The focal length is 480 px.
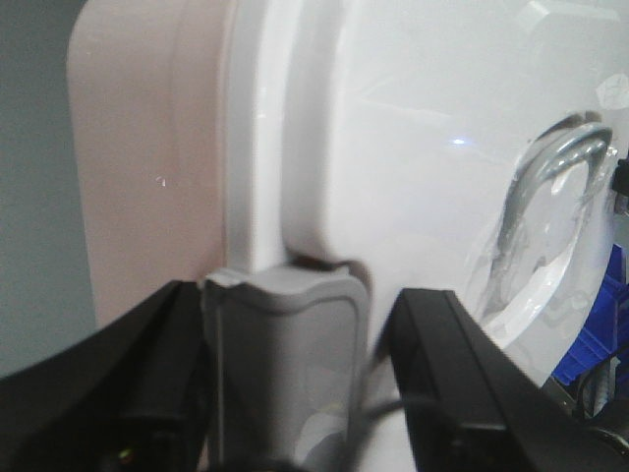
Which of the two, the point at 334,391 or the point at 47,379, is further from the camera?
the point at 334,391

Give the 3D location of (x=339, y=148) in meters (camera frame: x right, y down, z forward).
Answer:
(0.007, -0.012, 0.087)

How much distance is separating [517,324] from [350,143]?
175 millimetres

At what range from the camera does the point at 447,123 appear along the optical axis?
112mm

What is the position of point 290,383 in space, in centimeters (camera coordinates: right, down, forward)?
(-0.2, 3.2, 9.0)

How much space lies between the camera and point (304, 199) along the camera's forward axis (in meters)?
0.089

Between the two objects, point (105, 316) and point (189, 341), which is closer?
point (189, 341)

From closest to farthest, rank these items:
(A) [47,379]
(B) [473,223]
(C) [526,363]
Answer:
(A) [47,379] → (B) [473,223] → (C) [526,363]

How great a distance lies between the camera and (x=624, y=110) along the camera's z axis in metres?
0.198

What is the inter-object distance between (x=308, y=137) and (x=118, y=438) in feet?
0.187

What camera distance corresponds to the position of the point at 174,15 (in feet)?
0.301

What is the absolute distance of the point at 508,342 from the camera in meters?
0.224

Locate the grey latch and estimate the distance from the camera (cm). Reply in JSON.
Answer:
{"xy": [285, 374], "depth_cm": 8.9}

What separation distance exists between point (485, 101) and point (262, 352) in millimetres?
82

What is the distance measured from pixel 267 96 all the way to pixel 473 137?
64mm

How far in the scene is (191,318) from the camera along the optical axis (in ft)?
0.310

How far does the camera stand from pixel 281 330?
8.4 cm

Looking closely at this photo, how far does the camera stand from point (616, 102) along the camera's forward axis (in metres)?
0.184
